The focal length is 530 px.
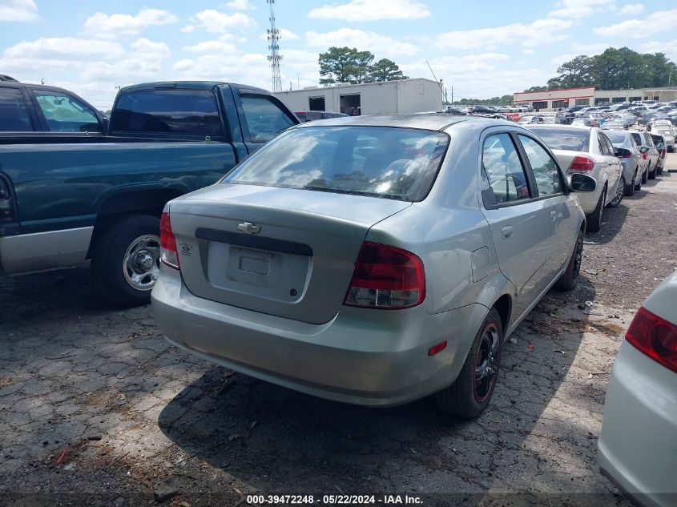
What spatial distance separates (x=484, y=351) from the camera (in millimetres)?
3176

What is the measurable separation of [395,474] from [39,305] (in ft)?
12.7

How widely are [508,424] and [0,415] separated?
2.98 metres

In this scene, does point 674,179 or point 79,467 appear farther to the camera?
point 674,179

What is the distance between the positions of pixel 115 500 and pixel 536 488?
1986 millimetres

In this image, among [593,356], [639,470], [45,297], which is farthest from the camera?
[45,297]

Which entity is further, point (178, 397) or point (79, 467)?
point (178, 397)

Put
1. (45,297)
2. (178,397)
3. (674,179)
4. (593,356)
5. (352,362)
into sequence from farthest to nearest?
(674,179)
(45,297)
(593,356)
(178,397)
(352,362)

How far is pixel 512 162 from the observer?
3779 mm

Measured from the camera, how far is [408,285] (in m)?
2.40

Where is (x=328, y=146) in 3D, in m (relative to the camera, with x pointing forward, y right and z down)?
(3.42, -0.07, -0.69)

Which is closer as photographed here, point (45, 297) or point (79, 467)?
point (79, 467)

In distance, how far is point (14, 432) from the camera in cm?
297

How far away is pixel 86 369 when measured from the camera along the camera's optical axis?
3.71 m

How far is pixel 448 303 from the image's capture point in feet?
8.46

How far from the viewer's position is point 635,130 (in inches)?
623

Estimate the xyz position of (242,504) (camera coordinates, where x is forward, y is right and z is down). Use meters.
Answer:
(2.42, -0.44, 1.14)

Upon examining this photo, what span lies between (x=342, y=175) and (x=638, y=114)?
67.1 metres

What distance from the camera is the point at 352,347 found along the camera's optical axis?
239 cm

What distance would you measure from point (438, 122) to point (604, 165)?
6080 millimetres

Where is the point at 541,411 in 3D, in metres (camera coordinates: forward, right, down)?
(3.28, 1.25, 0.97)

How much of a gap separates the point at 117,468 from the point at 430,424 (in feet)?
5.60

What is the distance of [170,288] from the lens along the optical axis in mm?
3029
